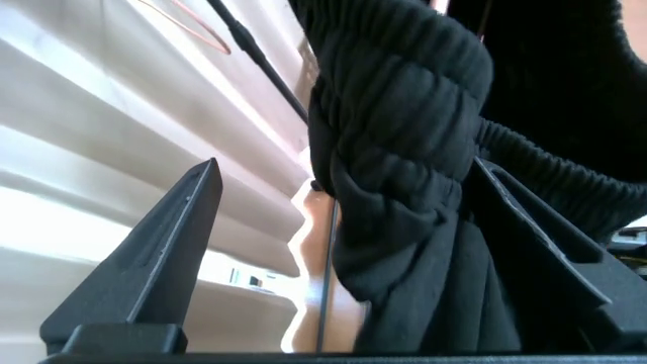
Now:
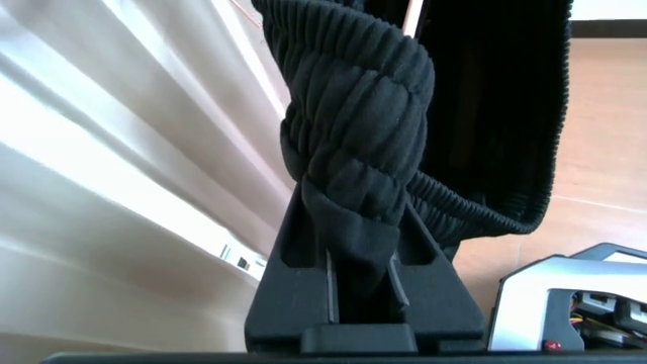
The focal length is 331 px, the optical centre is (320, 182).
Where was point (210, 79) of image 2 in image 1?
[167, 101]
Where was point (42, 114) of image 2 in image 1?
out of view
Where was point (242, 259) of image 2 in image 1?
[253, 277]
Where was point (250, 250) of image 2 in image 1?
[257, 267]
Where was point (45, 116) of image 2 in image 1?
out of view
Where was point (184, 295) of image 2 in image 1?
[197, 333]
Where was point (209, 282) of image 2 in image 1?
[221, 312]
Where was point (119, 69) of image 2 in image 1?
[59, 115]
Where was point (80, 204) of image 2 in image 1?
[52, 272]
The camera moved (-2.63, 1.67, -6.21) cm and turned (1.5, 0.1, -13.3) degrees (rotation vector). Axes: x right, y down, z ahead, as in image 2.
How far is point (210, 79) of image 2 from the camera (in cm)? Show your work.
In image 1: (167, 101)
Lens distortion: small
Corrected for the turn = (167, 101) rotated by (-1.5, -0.1, 13.3) degrees = (189, 77)
Shift in x = 189 - 210 = -21 px
Pixels from centre = 189 - 320 = -131 px
Depth = (focal length * move right - pixels from centre * move ahead) / shift = (331 * (-2.63) - (-131) * (-6.21)) / (-21) = (-870.53 - 813.51) / (-21) = -1684.04 / (-21) = 80.2 cm
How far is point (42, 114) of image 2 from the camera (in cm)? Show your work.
In image 1: out of view, so can't triangulate
Depth ~ 52.6 cm
